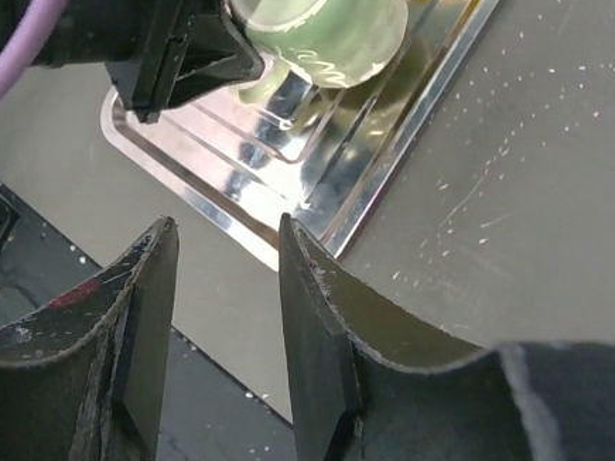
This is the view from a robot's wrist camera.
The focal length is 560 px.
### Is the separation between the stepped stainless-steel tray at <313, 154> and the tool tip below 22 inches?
Yes

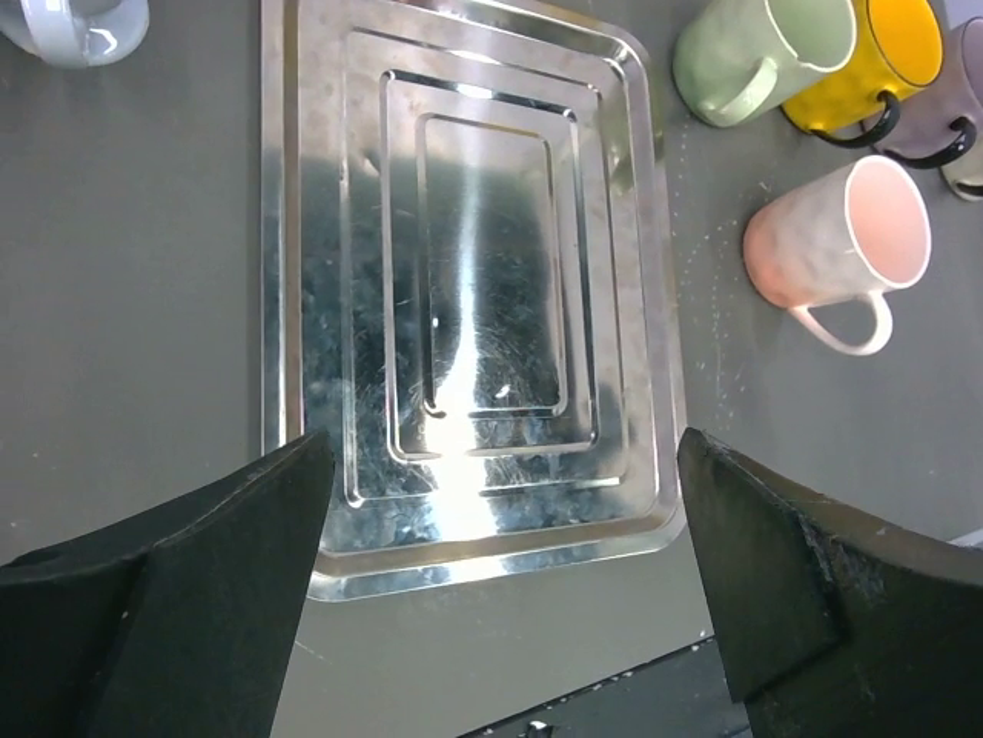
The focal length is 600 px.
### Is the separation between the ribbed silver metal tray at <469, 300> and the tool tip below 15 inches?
Yes

